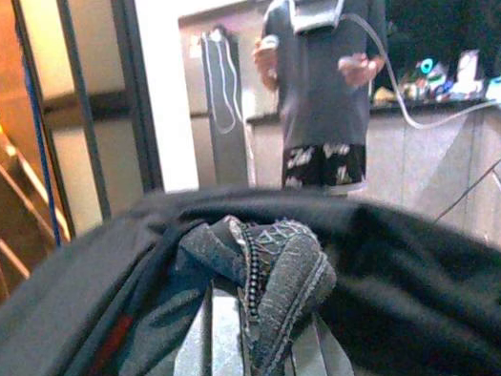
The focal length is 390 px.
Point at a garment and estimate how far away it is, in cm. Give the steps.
Pixel: (335, 167)
Edge pixels: (282, 167), (365, 167)
Span in pixels = 365 - 282 = 83 px
True span ≈ 26.7 cm
Distance = focal length · true span / span in pixels = 390 · 26.7 / 83 = 125.5 cm
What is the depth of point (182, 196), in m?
0.14
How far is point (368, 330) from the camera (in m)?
0.10
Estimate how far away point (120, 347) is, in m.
0.11
